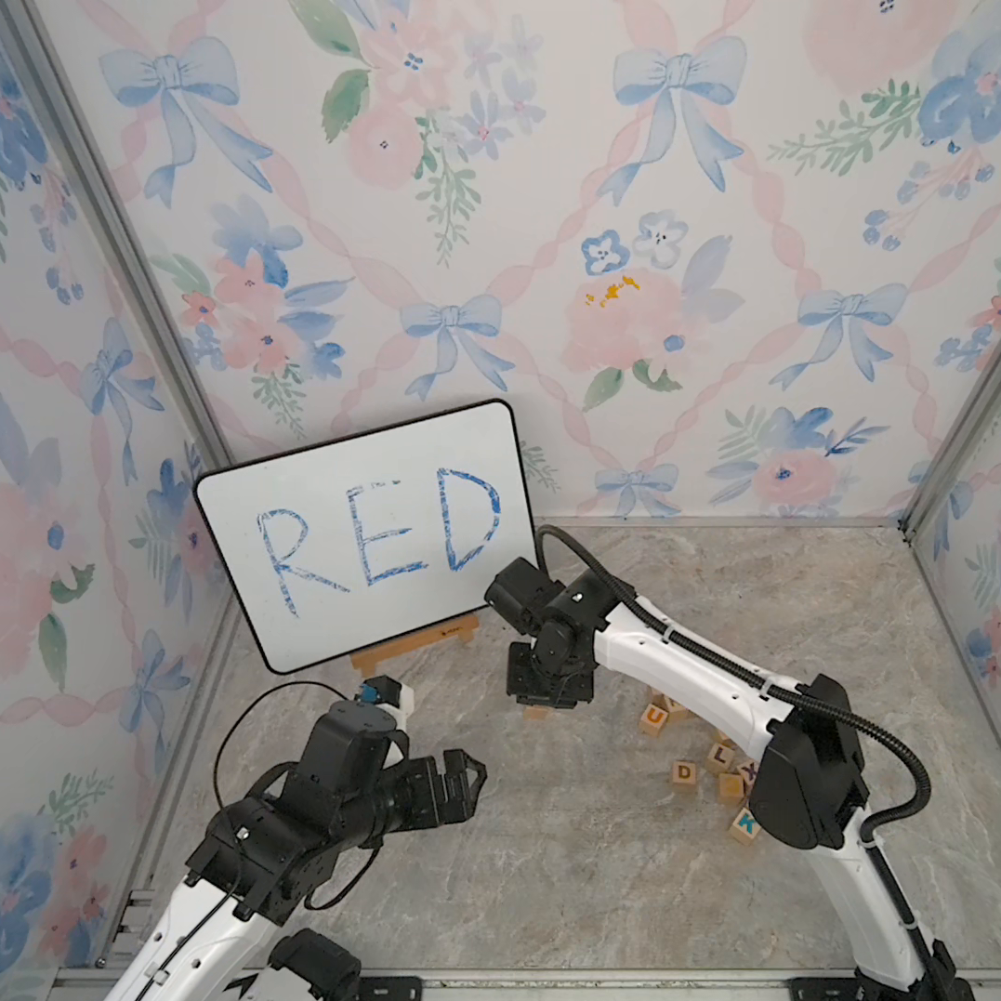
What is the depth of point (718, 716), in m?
0.585
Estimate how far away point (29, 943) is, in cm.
73.6
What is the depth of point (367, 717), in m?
0.576
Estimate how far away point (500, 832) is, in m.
0.891
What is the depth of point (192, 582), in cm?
109.4
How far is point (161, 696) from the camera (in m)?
0.994
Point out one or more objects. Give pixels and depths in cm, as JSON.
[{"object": "wooden letter block D", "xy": [683, 770], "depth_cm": 91.5}, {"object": "wooden letter block U", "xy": [652, 720], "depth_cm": 96.4}]
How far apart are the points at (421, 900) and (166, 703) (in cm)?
48.2
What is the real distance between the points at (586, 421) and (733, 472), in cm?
27.8
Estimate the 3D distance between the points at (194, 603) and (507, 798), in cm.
59.3
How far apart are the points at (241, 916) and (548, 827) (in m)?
0.484
